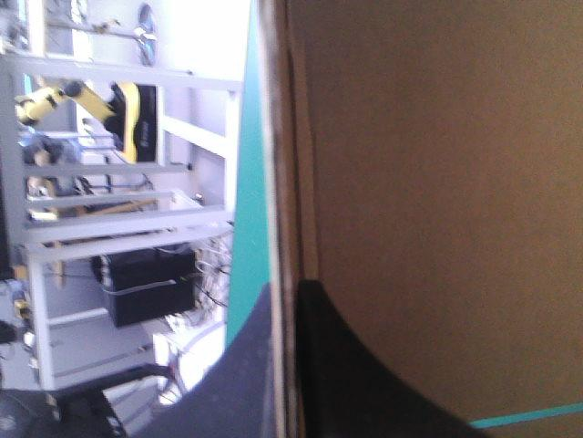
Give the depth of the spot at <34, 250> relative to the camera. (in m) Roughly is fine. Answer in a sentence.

The spot at <34, 250> is at a depth of 1.25 m.

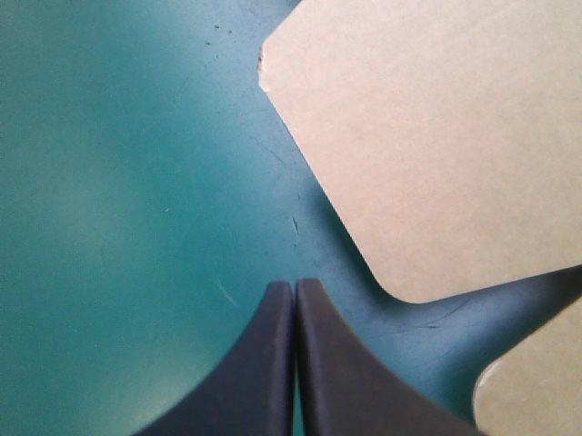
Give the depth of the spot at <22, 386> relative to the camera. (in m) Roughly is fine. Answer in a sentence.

The spot at <22, 386> is at a depth of 0.24 m.

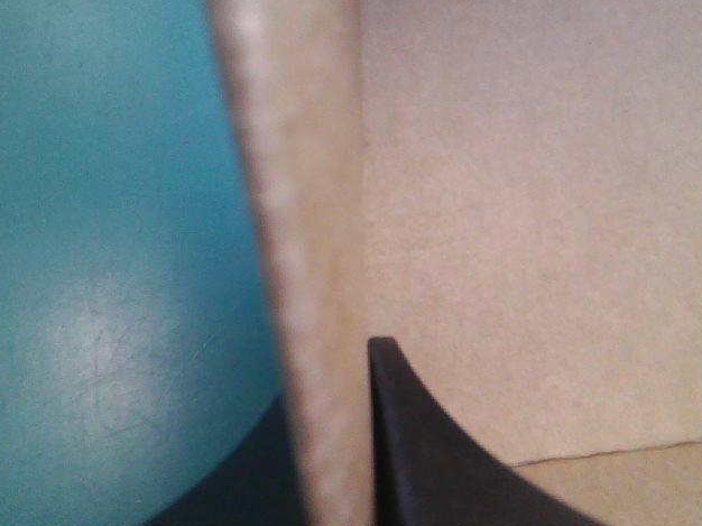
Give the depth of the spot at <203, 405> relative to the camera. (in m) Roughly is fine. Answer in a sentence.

The spot at <203, 405> is at a depth of 0.26 m.

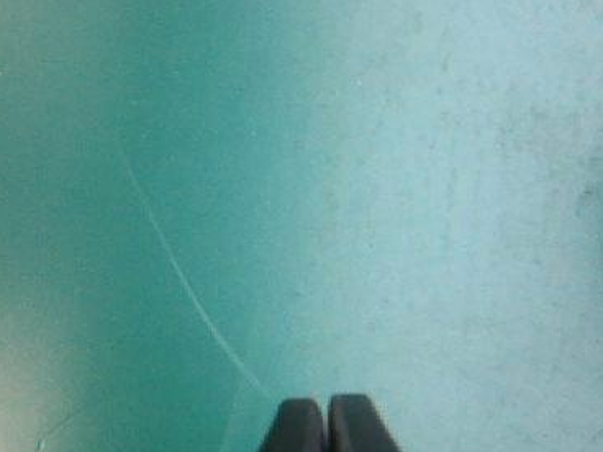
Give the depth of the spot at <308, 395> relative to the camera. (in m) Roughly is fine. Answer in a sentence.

The spot at <308, 395> is at a depth of 0.31 m.

